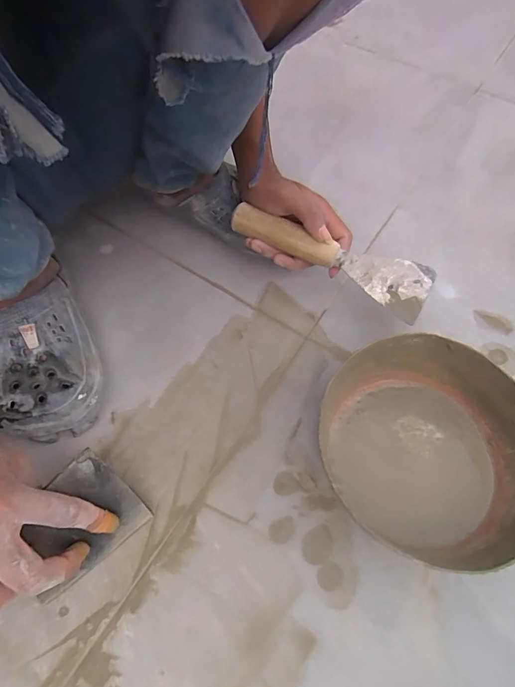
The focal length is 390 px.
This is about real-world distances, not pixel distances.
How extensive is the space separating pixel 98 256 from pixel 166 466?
0.275m

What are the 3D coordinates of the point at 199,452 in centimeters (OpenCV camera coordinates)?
(-5.6, 10.6, 37.2)

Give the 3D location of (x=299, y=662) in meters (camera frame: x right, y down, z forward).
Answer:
(0.032, 0.246, 0.297)

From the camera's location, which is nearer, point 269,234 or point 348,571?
point 348,571

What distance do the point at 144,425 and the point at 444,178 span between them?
1.700 feet

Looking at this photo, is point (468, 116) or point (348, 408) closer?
point (348, 408)

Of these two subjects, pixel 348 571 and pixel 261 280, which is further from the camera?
pixel 261 280

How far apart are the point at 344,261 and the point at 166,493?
0.291 meters

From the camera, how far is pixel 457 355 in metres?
0.354

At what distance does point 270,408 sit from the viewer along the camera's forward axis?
394 mm

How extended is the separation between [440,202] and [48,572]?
1.957 ft

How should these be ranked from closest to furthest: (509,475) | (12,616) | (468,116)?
(12,616) < (509,475) < (468,116)

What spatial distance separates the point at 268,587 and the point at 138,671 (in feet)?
0.369

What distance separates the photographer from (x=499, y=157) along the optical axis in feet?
1.866

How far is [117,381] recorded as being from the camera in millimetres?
404

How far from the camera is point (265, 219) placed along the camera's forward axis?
1.355 ft

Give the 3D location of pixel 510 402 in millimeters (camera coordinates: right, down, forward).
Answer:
(226, 53, 345)

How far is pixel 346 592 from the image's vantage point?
0.321 m

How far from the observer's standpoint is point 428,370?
0.381m

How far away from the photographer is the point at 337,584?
0.324m

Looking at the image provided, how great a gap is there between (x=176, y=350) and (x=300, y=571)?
245 millimetres

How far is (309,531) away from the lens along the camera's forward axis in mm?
343

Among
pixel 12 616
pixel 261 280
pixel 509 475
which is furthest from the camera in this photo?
pixel 261 280
